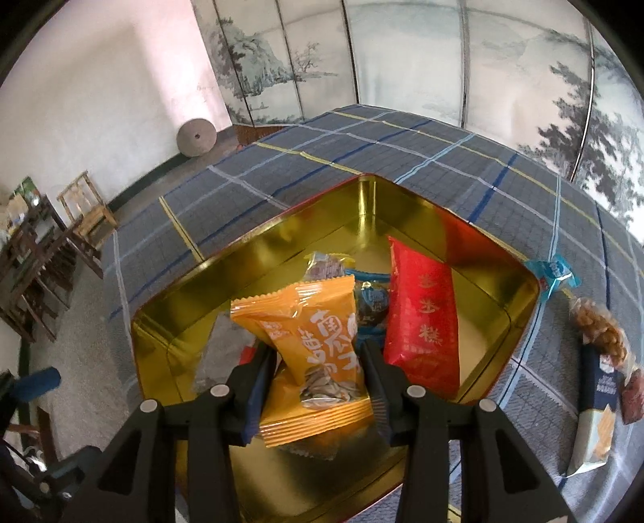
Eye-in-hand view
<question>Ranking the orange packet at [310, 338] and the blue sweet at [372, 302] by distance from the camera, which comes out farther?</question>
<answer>The blue sweet.</answer>
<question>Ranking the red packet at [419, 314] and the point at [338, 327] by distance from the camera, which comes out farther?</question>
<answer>The red packet at [419, 314].</answer>
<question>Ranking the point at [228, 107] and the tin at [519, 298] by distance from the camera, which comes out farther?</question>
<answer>The point at [228, 107].</answer>
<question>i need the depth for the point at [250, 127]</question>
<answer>1703 mm.</answer>
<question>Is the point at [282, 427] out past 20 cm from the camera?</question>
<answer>No.</answer>
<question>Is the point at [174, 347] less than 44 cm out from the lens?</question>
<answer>Yes.</answer>
